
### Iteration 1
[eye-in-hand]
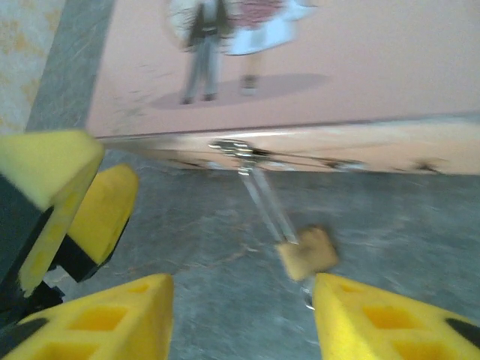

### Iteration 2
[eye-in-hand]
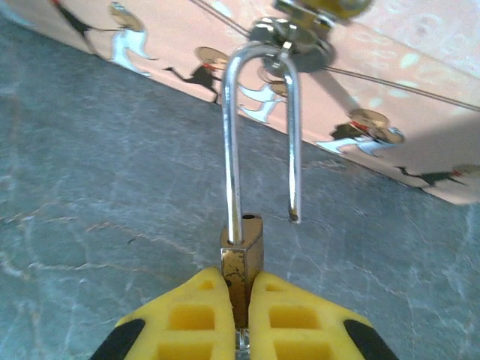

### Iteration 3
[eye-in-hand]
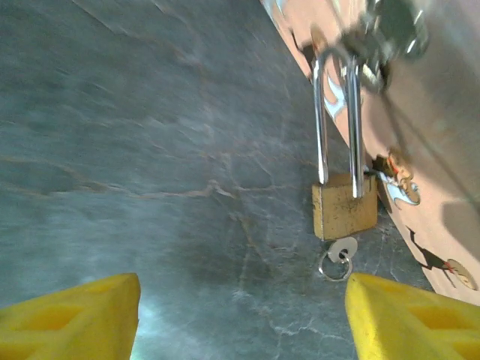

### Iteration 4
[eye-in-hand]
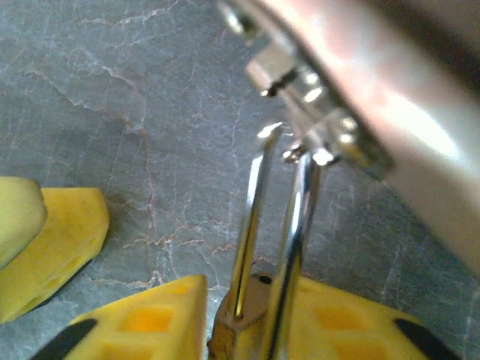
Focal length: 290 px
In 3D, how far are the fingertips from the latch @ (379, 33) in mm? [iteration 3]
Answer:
approx. 86 millimeters
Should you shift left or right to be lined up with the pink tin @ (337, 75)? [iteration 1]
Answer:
right
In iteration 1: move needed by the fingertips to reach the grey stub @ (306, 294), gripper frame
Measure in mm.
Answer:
right by 40 millimeters, then down by 76 millimeters, then forward by 66 millimeters
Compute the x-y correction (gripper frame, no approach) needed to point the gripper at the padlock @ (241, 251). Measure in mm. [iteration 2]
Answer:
left by 1 millimeter, then up by 19 millimeters
